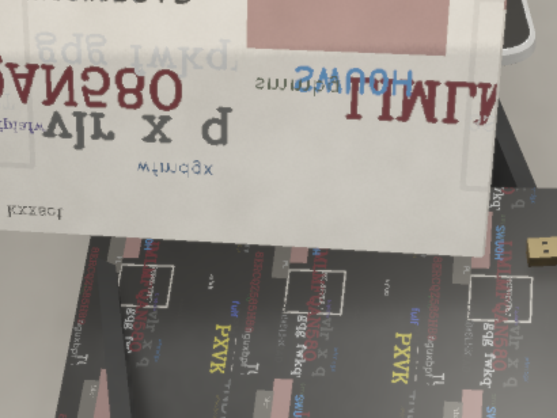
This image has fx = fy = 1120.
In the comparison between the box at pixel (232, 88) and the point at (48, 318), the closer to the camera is the box at pixel (232, 88).
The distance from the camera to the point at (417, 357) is 38.2 cm.
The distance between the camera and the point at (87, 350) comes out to 41.1 cm.
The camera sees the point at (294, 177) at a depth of 36.7 cm.
